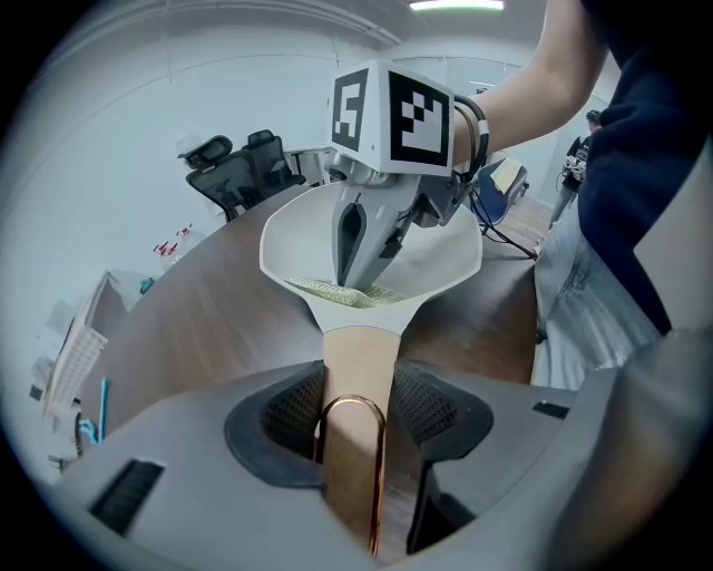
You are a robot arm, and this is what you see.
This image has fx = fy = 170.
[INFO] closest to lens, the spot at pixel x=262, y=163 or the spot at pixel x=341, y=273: the spot at pixel x=341, y=273
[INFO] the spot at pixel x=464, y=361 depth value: 0.175 m
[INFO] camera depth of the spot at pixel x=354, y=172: 0.126 m
